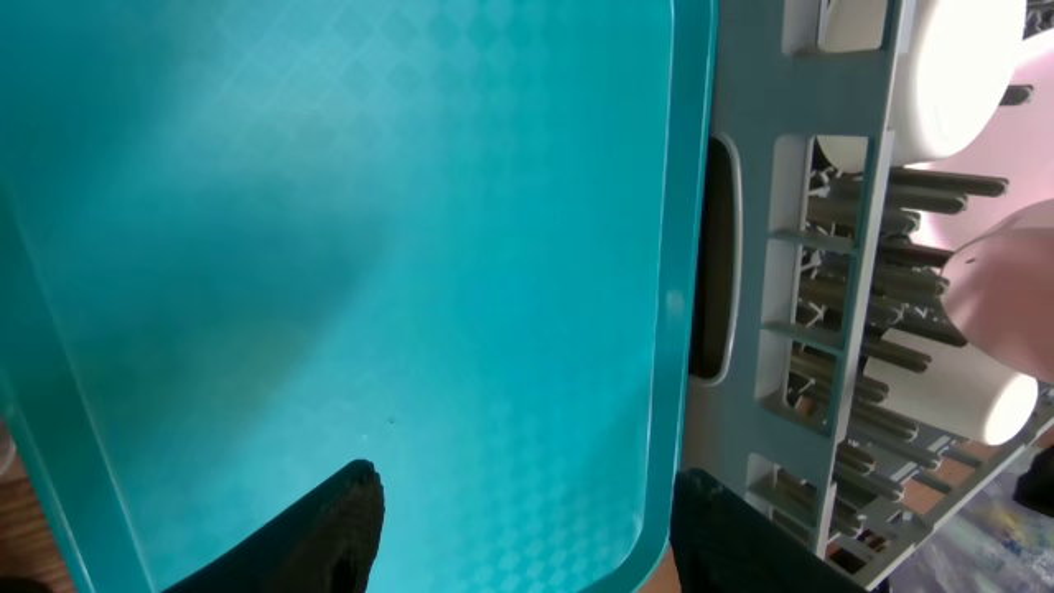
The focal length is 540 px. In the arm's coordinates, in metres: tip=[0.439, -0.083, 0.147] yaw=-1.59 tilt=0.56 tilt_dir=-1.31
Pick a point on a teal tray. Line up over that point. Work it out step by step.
Teal tray: at (349, 213)
Going straight down, the gripper lands at: (334, 284)
Error right in the picture ≈ 0.008 m
Error up in the picture ≈ 0.028 m
Picture right, in the arm's axes = (cos(yaw), sin(yaw)) = (cos(-1.59), sin(-1.59)) = (-0.019, -1.000)
Picture up, in the arm's axes = (-sin(yaw), cos(yaw)) = (1.000, -0.019)
Move = error right × picture right + error up × picture up = 0.008 × (-0.019, -1.000) + 0.028 × (1.000, -0.019) = (0.028, -0.009) m
Goal = tip + move = (0.439, -0.083) + (0.028, -0.009) = (0.467, -0.092) m
Length of the move = √(0.028² + (-0.009)²) = 0.029 m
Lined up already (within 0.02 m)? 0.029 ≥ 0.02, so no
